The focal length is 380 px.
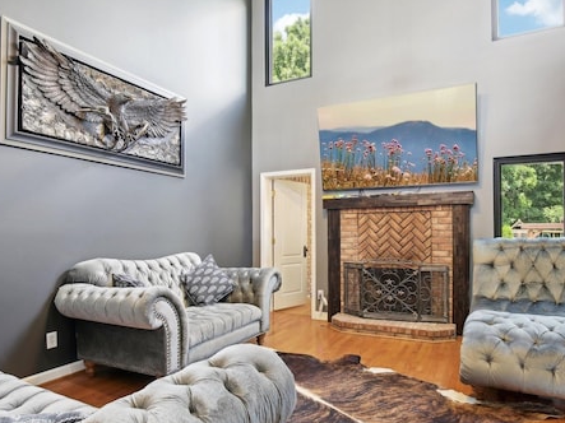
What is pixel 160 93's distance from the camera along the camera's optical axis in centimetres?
397

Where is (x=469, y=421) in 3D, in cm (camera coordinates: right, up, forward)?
(111, -124, 221)

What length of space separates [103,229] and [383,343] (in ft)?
9.50

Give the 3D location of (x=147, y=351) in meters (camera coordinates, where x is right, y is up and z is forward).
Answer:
(-0.94, -0.97, 2.66)

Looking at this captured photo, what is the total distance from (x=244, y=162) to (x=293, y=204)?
40.2 inches

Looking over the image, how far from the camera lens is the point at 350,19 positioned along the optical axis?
5015mm

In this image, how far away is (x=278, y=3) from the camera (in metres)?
5.66

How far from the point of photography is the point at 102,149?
339 centimetres

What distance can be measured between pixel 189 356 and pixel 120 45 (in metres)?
2.84

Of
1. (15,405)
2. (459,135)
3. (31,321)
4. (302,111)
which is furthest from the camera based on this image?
(302,111)

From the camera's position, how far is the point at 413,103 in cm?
451

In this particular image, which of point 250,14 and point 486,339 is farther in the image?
point 250,14

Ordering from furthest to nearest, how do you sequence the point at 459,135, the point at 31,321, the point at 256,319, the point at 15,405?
the point at 459,135
the point at 256,319
the point at 31,321
the point at 15,405

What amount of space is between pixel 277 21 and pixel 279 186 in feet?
8.03

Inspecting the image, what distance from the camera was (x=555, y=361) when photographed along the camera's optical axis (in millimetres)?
2206

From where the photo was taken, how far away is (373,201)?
4.54 meters

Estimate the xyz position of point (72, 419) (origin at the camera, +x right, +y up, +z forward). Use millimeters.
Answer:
(-461, -458, 840)

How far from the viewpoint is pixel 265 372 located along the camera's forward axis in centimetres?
104

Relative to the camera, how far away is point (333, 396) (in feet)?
8.43

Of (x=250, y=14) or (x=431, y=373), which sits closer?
(x=431, y=373)

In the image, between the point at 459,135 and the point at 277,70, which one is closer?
the point at 459,135

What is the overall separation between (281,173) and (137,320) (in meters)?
3.24

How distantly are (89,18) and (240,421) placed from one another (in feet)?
11.9
